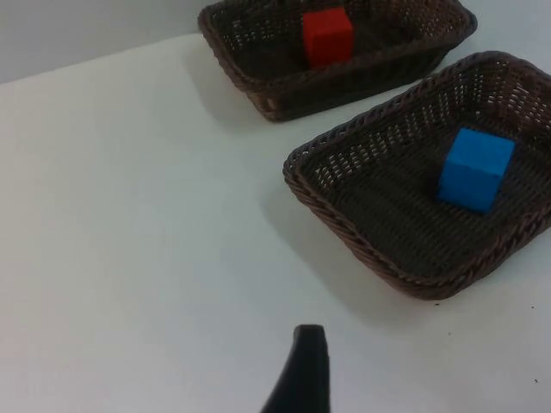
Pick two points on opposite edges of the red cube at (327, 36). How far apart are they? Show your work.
Actual size: about 5.6 cm
Opposite edges: (304, 41), (352, 32)
Size in the image = sqrt((352 - 304)^2 + (41 - 32)^2) = 49 px
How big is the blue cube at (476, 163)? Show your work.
Actual size: about 7.0 cm
Opposite edges: (462, 207), (486, 133)
Size in the image = sqrt((486 - 462)^2 + (207 - 133)^2) = 78 px
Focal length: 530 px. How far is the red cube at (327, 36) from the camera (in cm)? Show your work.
Depth = focal length * actual size / size in the image = 530 * 5.6 / 49 = 60.6 cm
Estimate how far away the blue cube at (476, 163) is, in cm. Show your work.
Depth = focal length * actual size / size in the image = 530 * 7.0 / 78 = 47.6 cm
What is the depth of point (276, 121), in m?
0.603
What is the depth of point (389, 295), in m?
0.454
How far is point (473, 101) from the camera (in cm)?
57.6
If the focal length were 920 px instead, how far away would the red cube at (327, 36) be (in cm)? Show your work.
Depth = focal length * actual size / size in the image = 920 * 5.6 / 49 = 105.1 cm
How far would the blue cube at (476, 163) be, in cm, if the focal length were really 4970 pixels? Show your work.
Depth = focal length * actual size / size in the image = 4970 * 7.0 / 78 = 446.0 cm
